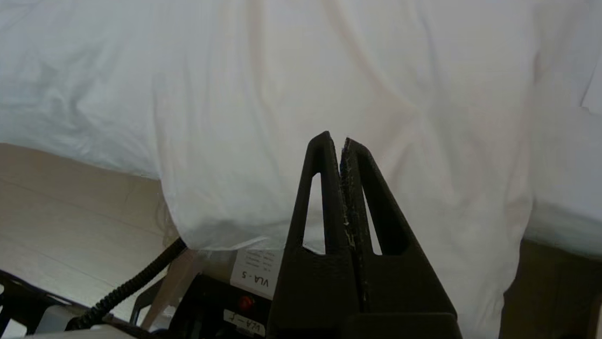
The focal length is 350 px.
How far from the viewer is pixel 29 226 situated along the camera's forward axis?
4.432ft

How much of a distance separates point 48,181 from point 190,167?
4.296 ft

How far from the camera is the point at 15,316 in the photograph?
0.525 meters

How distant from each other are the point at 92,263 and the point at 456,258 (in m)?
1.293

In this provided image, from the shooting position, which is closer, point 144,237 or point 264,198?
point 264,198

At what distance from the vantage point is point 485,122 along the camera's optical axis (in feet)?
0.741

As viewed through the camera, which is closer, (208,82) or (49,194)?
(208,82)

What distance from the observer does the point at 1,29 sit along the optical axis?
1.693 feet

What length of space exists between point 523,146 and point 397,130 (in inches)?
3.30

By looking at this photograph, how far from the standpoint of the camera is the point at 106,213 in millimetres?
1238

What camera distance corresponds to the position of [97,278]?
1.194m

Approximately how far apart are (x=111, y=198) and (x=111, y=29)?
0.972 metres

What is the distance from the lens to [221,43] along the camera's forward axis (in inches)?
12.73

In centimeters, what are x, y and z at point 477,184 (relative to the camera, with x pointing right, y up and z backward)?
(12.0, -1.0, -23.1)

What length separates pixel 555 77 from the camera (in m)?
0.274

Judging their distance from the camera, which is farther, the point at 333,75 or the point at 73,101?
the point at 73,101

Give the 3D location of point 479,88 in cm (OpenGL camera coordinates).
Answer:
(12.0, 5.5, -22.8)

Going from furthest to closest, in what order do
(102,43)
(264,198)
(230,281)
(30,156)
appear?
(30,156), (230,281), (102,43), (264,198)

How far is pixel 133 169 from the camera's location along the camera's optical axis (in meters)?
0.519

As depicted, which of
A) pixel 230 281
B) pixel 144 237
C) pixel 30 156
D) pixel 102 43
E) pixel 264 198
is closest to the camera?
pixel 264 198

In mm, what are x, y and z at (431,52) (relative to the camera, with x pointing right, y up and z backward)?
(94, 84, -244)

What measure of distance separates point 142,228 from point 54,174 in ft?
1.629

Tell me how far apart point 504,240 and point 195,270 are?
2.204 feet
